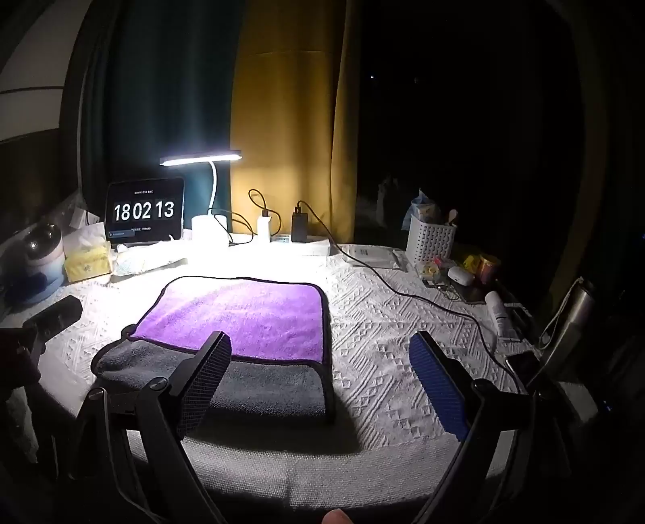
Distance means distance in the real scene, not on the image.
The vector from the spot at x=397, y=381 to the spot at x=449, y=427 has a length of 23.5cm.
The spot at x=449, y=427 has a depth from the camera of 6.3cm.
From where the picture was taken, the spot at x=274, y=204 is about 61.3cm away.
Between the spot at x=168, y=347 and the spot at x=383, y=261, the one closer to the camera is the spot at x=168, y=347.
